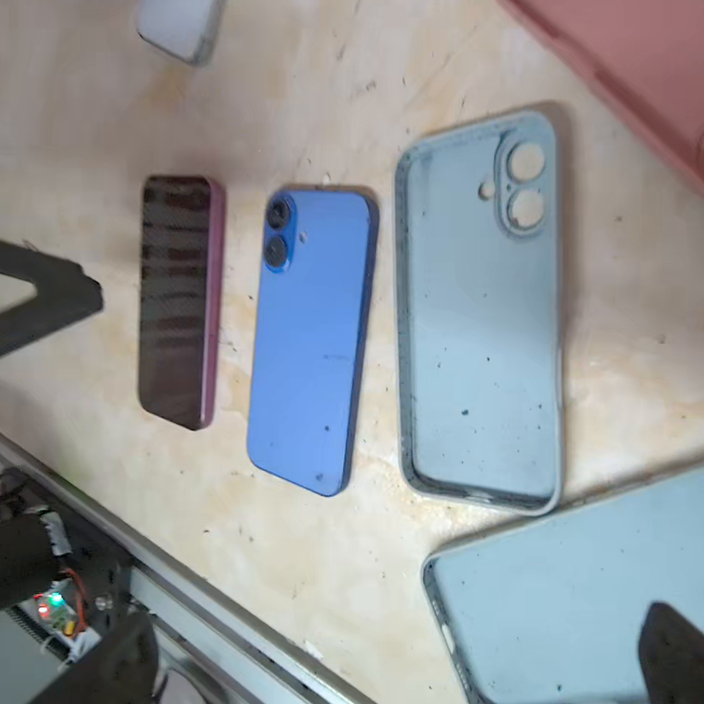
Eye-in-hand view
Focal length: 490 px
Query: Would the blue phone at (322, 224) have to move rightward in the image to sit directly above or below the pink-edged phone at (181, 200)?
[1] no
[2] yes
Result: 1
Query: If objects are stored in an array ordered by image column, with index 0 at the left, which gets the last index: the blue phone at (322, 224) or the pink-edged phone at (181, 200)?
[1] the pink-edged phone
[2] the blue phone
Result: 2
